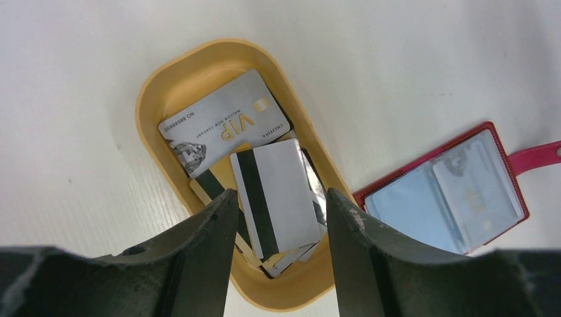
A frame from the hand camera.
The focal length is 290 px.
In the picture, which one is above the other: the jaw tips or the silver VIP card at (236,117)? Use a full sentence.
The silver VIP card at (236,117) appears above the jaw tips in the picture.

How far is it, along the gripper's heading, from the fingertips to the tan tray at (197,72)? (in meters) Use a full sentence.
The gripper's remaining advance to be level with the tan tray at (197,72) is 0.112 meters.

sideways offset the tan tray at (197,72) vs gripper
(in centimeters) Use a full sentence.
The left/right displacement of the tan tray at (197,72) relative to the tool tip is 6.5 centimeters left.

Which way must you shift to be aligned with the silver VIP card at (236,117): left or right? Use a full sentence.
In the photo, the silver VIP card at (236,117) is found to the left of the gripper.

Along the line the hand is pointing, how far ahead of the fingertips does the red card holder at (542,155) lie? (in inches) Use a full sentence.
Along the tool axis, the red card holder at (542,155) sits beyond the tool tip by 3.6 inches.

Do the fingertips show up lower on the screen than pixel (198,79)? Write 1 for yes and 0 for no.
1.

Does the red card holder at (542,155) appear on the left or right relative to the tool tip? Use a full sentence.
Measured against the claw, the red card holder at (542,155) lies right.

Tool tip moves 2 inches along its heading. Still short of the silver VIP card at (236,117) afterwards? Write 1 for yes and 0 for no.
1

